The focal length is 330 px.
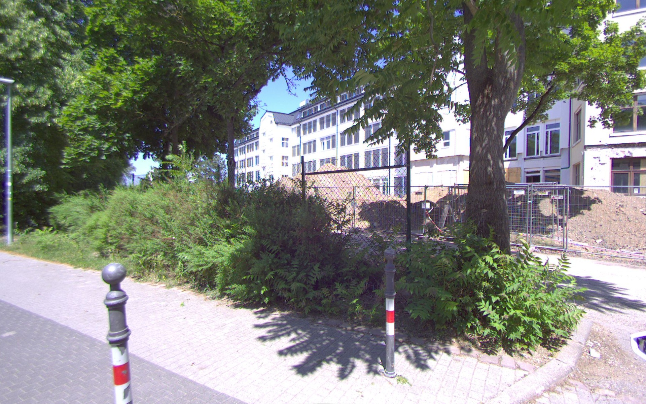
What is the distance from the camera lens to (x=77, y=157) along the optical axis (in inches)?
355

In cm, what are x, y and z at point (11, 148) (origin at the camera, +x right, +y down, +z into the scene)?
(-1045, -180, 1101)

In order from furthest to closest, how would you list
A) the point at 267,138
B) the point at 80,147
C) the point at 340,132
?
the point at 267,138
the point at 80,147
the point at 340,132

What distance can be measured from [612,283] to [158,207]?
892 centimetres

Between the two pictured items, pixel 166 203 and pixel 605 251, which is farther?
pixel 605 251

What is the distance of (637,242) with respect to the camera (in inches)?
467

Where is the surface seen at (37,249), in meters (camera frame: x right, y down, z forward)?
(-7.15, 1.07, 8.22)

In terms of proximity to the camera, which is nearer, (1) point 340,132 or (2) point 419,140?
(1) point 340,132

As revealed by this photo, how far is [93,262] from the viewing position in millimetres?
6860

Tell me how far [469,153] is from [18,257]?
9769mm

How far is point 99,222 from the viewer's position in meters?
7.35

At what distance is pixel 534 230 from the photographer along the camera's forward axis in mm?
13164

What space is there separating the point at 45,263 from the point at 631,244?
1739cm

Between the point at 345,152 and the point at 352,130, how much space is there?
53325 mm

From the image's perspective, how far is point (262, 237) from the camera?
484 cm

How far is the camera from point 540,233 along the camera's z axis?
12.9 m

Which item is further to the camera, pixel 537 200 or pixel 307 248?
pixel 537 200

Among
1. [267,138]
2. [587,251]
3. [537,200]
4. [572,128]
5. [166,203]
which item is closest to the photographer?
[166,203]

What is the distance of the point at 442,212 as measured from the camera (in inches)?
522

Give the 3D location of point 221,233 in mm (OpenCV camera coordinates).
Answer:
(-1720, 457, 5496)

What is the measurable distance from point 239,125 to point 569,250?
15.0 metres

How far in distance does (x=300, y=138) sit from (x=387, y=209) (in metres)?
55.0

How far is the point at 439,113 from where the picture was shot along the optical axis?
139 inches
